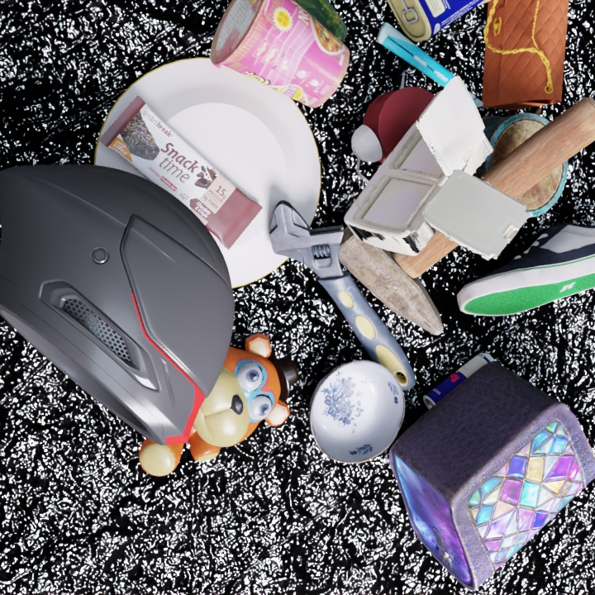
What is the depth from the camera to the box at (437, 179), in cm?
68.9
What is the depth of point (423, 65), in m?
0.829
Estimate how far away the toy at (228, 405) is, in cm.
75.4
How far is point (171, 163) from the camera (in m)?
0.716
